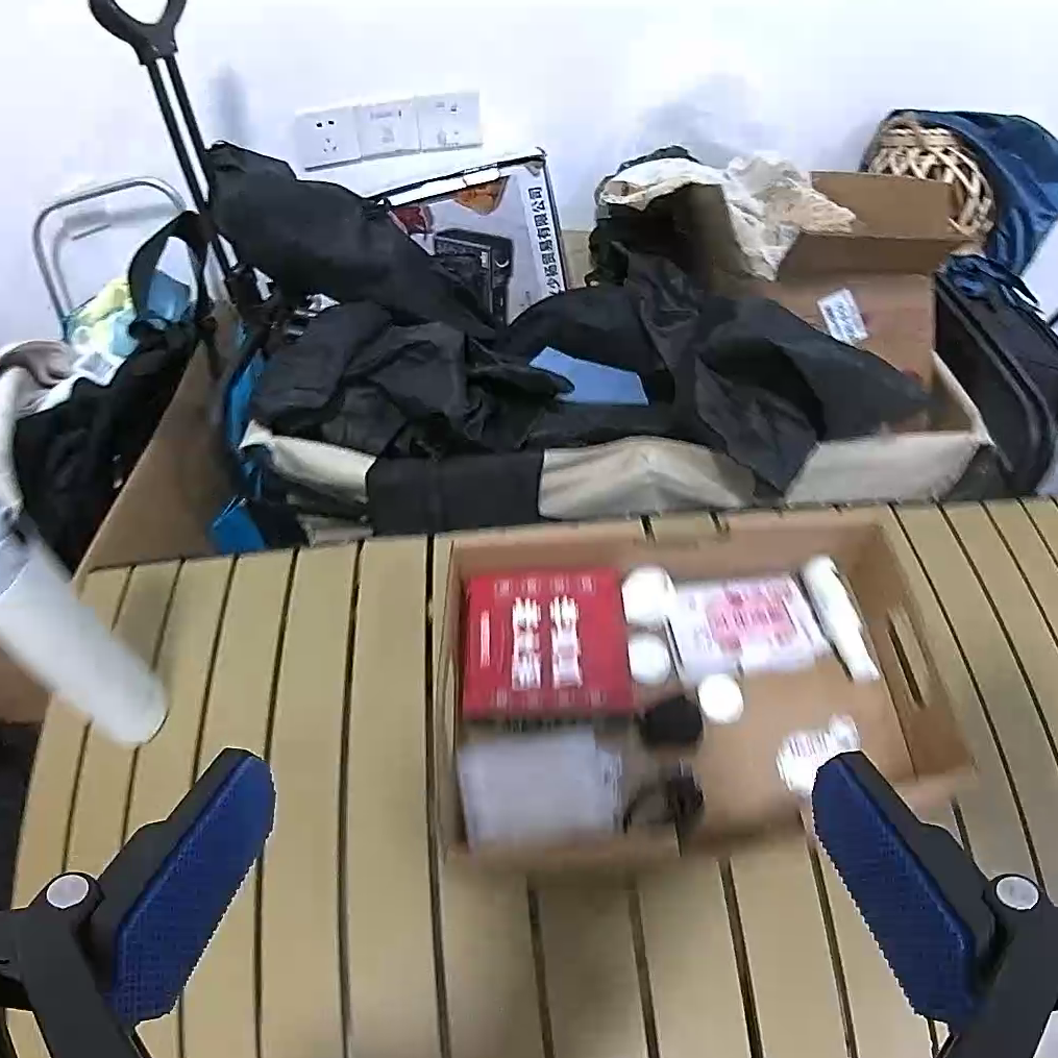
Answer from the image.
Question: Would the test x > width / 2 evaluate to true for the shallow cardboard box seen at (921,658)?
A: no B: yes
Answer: B

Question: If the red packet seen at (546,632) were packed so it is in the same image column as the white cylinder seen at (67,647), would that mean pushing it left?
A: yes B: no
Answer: A

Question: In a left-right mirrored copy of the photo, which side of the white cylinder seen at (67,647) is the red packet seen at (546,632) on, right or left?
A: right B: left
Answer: B

